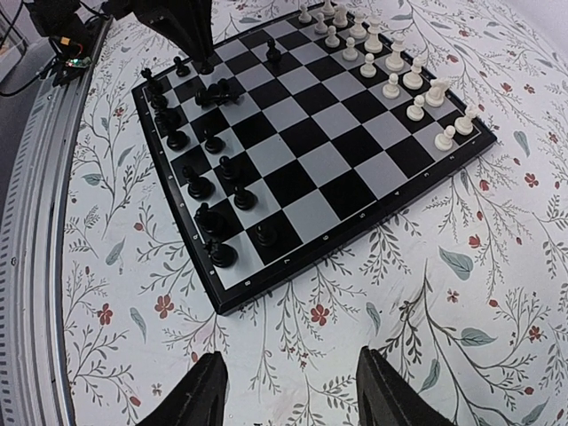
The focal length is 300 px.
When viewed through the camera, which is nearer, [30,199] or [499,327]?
[499,327]

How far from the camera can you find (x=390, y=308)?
0.664 ft

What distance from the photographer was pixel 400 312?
20.0 centimetres

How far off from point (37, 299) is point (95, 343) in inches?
3.90

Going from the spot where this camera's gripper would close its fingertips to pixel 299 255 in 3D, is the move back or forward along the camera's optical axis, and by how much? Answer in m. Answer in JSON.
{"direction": "forward", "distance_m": 0.116}

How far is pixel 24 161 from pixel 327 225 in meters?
0.426

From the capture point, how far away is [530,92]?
264 millimetres

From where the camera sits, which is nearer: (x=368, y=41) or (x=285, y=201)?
(x=285, y=201)

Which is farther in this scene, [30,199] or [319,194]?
[30,199]

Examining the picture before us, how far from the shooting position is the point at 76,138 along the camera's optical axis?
31.7 cm

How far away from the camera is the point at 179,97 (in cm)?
28.8

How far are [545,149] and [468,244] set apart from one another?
160mm

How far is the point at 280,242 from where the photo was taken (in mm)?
215

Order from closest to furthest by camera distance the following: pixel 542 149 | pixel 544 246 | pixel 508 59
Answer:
pixel 544 246 → pixel 542 149 → pixel 508 59

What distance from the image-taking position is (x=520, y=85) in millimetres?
270

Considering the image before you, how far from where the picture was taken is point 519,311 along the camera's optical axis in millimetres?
183

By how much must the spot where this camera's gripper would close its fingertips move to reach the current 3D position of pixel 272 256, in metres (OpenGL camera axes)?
(-0.010, 0.020, -0.118)

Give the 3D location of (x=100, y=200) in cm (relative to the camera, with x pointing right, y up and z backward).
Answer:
(-18.9, 1.1, -27.1)

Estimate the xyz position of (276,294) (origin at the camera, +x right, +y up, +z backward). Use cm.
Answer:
(-0.7, -6.1, -21.7)

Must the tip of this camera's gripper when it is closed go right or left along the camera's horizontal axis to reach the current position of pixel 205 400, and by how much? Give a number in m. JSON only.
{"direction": "left", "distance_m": 0.025}

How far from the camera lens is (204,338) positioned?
209 millimetres

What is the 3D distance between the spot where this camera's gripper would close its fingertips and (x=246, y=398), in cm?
13.0

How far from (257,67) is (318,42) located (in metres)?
0.075

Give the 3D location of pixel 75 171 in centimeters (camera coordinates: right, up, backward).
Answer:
(-24.4, 4.6, -29.3)

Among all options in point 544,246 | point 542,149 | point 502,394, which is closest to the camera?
point 502,394

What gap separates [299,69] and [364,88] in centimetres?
6.8

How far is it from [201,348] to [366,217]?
0.158m
